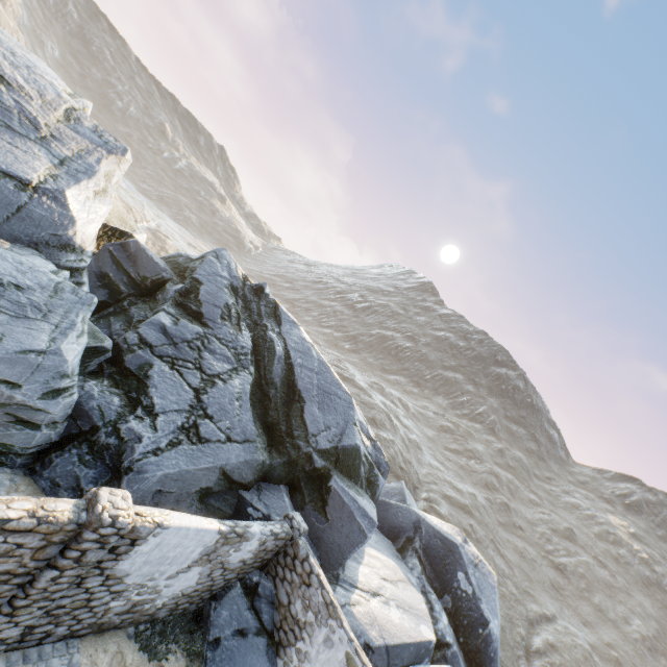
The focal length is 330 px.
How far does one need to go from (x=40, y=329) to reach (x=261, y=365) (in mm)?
7459

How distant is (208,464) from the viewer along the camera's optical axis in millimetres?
9555

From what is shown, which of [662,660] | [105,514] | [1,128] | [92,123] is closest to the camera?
[105,514]

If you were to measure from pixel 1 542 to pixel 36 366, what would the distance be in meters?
4.26

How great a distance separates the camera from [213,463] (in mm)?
9656

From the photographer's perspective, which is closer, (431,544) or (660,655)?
(431,544)

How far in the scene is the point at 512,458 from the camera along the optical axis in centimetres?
6631

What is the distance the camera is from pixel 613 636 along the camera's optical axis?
36.5m

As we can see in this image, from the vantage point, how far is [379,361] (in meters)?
79.0

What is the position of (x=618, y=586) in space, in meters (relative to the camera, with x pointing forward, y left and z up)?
(46.53, -39.77, -35.26)

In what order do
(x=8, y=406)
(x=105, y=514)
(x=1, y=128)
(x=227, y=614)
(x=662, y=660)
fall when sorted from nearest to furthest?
(x=105, y=514), (x=8, y=406), (x=227, y=614), (x=1, y=128), (x=662, y=660)

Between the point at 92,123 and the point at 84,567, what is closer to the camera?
the point at 84,567

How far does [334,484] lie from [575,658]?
34724 mm

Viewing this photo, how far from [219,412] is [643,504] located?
10419cm

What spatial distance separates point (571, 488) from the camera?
70938 mm

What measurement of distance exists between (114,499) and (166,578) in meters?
3.09

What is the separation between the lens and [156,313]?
41.4ft

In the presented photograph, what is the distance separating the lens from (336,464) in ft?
45.4

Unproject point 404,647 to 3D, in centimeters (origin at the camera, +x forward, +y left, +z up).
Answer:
(1045, -224, -984)

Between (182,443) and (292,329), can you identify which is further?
(292,329)

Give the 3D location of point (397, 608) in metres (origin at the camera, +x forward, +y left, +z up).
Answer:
(11.79, -2.27, -9.71)

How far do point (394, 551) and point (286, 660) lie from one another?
873 cm

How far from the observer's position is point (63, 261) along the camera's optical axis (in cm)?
1103
